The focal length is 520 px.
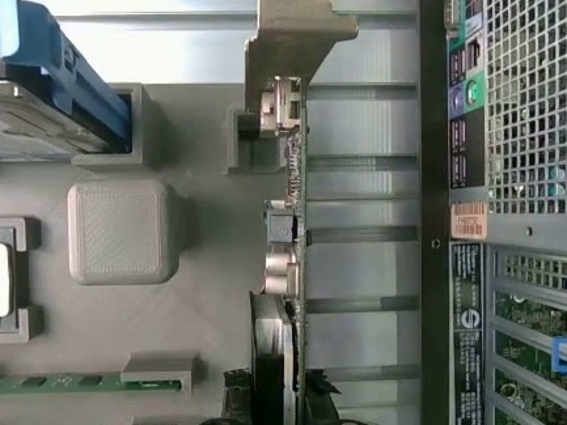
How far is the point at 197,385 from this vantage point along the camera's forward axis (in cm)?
27.9

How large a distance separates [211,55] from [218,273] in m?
0.12

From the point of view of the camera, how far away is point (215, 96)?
282 mm

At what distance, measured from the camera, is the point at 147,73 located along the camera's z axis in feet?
0.93

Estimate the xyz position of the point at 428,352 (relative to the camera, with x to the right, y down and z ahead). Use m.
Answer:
(0.078, 0.076, 0.281)

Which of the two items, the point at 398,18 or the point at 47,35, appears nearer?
the point at 47,35

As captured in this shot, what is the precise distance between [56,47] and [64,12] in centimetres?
17.0

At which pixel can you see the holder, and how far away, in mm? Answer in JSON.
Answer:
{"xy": [190, 305], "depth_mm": 280}

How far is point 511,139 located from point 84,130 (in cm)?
17.1

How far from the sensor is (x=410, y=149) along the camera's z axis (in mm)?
296

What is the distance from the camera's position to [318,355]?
0.29 metres

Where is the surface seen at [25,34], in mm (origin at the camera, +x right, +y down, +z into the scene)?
(-61, -42, 119)

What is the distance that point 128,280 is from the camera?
5.50 inches

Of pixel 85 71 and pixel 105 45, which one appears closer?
pixel 85 71

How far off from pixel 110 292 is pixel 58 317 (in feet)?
0.10

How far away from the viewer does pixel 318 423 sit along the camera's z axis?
0.372 ft

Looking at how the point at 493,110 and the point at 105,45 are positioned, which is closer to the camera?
the point at 493,110

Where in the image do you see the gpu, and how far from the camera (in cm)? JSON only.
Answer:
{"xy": [280, 239], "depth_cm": 14.5}

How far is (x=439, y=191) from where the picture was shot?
0.918 feet
